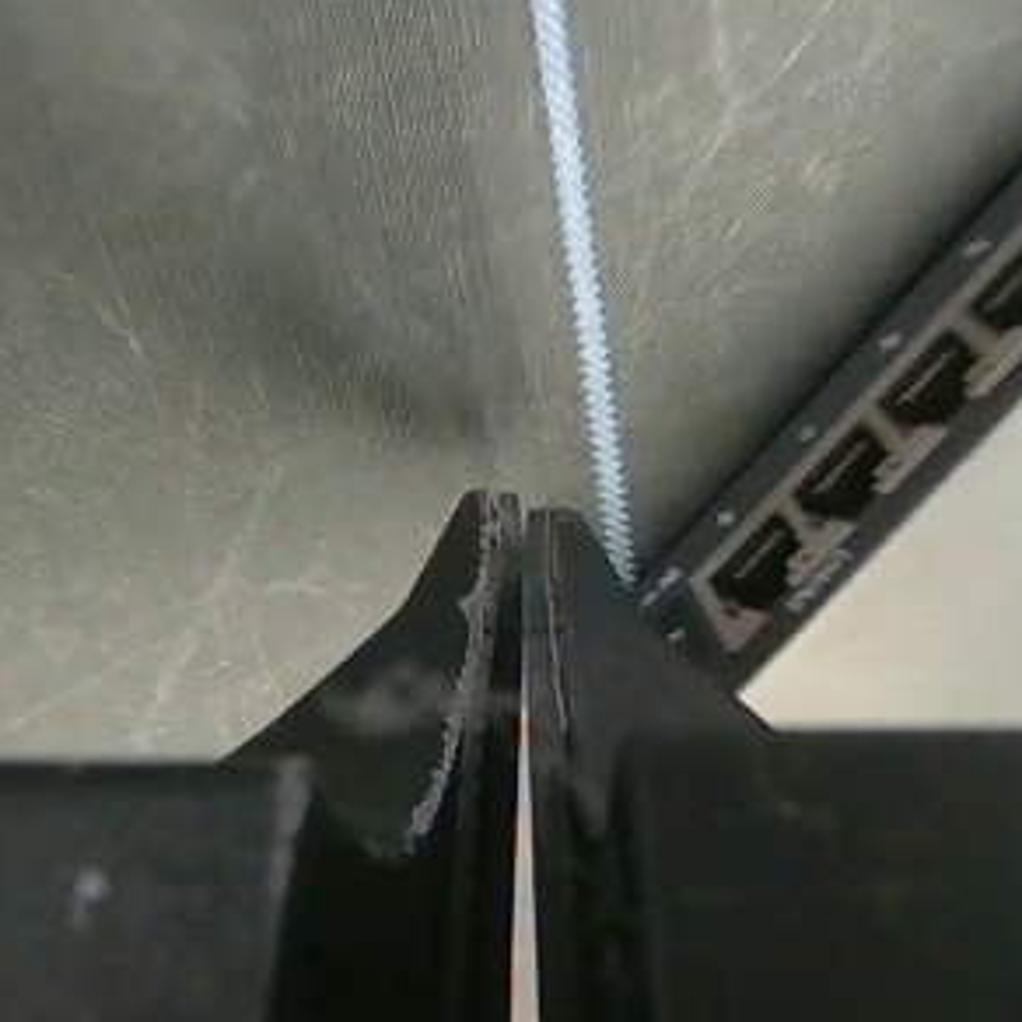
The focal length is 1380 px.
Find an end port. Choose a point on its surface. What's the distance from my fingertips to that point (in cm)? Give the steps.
Where the fingertips would meet: at (522, 529), depth ≈ 14.9 cm
End port: at (754, 579), depth ≈ 15.7 cm
Ahead = object depth - fingertip depth = 15.7 - 14.9 = 0.8 cm
Right of the fingertips ≈ 2.6 cm
Down from the fingertips ≈ 0.7 cm
Straight-line distance = √(ahead² + right² + down²) = √(0.8² + 2.6² + 0.7²) = 2.8 cm
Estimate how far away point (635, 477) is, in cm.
16.5
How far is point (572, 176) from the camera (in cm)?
14.1
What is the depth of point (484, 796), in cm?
7.5
